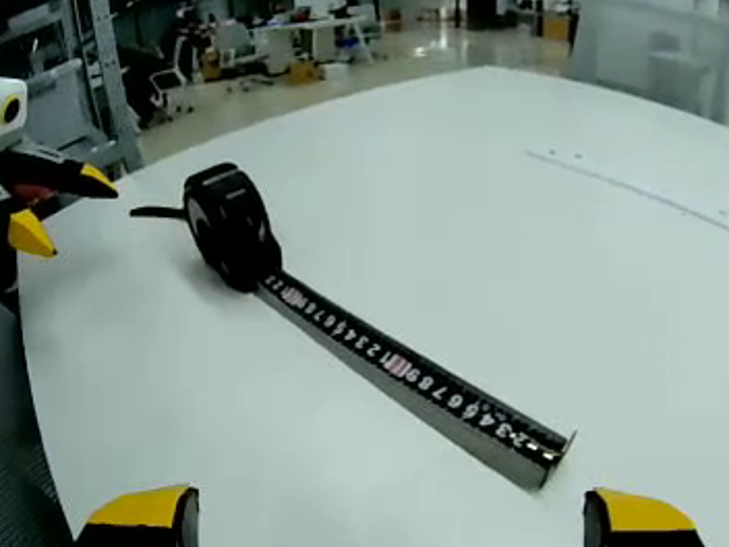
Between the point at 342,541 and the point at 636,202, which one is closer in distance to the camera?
the point at 342,541

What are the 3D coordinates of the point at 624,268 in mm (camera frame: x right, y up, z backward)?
(200, 4, -297)

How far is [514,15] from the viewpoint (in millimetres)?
4961

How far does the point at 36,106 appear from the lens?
0.965 meters

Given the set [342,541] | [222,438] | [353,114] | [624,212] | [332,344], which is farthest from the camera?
[353,114]

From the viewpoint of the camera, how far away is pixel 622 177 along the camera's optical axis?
423mm

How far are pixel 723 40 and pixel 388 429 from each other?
3.901ft

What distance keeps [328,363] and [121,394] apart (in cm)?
13.7

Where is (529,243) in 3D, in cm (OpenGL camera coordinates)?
(13.1, 2.4, -33.2)

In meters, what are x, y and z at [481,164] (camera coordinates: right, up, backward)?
(0.127, 0.120, -0.459)

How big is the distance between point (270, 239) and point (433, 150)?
0.268m

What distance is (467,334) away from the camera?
26.2 centimetres

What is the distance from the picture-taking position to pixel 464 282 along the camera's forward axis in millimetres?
301

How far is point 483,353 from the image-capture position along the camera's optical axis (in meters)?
0.247

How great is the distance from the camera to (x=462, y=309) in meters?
0.279

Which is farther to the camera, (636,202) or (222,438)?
(636,202)

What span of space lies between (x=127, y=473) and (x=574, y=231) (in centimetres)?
37.1

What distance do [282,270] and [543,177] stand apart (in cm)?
28.9

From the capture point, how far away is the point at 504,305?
27.8 centimetres

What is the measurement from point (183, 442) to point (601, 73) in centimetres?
123.2

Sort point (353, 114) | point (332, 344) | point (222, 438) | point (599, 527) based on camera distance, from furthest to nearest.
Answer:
point (353, 114)
point (332, 344)
point (222, 438)
point (599, 527)

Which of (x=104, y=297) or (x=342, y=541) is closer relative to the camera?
(x=342, y=541)

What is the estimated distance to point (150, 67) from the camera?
3.940 m
